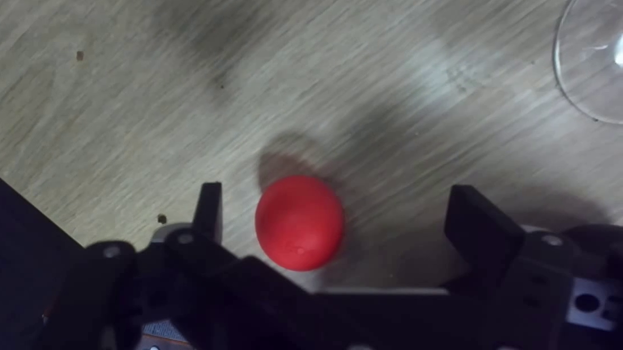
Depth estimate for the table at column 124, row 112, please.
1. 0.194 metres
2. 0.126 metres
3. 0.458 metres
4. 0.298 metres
1. 0.194 metres
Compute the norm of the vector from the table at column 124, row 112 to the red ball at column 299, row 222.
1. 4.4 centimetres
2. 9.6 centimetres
2. 9.6 centimetres
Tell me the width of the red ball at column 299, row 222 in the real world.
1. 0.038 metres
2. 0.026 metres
1. 0.038 metres
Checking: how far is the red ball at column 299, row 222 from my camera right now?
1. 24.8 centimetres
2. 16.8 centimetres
2. 16.8 centimetres
